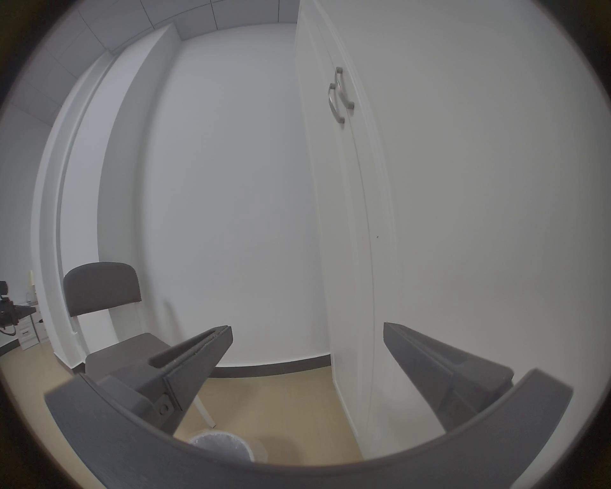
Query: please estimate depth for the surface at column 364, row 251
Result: 28.0 centimetres
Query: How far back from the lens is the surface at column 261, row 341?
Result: 82.7 centimetres
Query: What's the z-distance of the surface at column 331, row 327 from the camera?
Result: 59.0 centimetres
